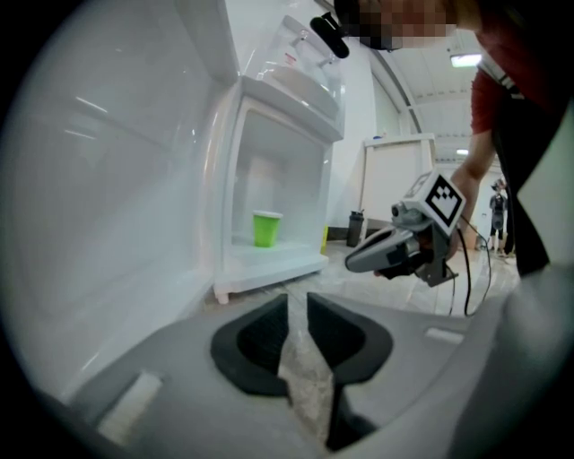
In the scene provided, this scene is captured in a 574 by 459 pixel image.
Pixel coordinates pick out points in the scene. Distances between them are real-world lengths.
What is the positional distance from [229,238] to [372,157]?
3.880 feet

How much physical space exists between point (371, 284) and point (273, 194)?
416 millimetres

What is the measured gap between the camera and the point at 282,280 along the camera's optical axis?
0.28 meters

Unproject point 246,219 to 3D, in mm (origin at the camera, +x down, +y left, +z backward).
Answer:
(-22, 139, -401)

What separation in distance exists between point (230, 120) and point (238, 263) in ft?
0.84

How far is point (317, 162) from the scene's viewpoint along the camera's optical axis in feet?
1.20

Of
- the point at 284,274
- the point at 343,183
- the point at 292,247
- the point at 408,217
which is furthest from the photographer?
the point at 343,183

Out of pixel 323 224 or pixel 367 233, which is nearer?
pixel 323 224

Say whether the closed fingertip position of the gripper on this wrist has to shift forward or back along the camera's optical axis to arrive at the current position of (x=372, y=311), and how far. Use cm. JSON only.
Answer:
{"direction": "back", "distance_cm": 5.0}

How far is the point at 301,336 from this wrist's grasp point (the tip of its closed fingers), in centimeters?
12.6

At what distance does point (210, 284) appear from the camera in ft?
0.58

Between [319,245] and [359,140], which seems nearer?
[319,245]

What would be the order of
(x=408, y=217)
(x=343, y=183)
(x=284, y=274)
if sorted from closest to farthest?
(x=408, y=217) < (x=284, y=274) < (x=343, y=183)

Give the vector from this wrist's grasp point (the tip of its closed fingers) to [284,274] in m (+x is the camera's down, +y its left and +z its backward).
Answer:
(0.050, 0.023, -0.168)

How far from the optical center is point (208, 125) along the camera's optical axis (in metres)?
0.14

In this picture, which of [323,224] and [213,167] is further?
[323,224]

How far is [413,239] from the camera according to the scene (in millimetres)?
148

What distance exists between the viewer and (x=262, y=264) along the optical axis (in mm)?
285

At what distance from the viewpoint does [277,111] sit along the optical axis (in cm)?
24.1

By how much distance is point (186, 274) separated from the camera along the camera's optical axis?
147 mm

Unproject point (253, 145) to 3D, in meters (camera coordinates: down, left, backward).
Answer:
(-0.240, 0.114, -0.358)

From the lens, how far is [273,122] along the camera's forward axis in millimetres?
258

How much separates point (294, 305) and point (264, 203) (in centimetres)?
31.4

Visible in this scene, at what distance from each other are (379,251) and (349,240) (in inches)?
24.93

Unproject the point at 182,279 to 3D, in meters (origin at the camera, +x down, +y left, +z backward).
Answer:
(0.068, 0.139, -0.138)

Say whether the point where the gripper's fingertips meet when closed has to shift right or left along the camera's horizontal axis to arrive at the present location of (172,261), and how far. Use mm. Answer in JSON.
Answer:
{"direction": "left", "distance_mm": 150}

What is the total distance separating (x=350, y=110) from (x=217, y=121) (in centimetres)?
109.1
